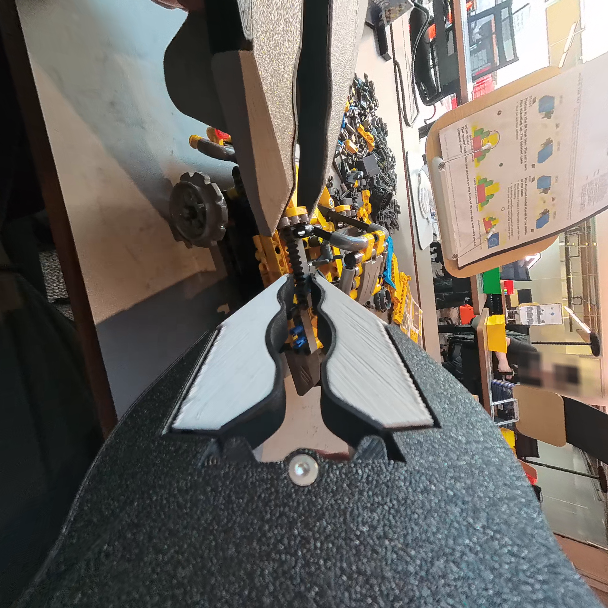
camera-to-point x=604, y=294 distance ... 463.1 centimetres
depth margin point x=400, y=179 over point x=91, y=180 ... 40.5 centimetres
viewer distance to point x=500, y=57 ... 197.6 centimetres
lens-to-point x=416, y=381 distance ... 7.5 centimetres
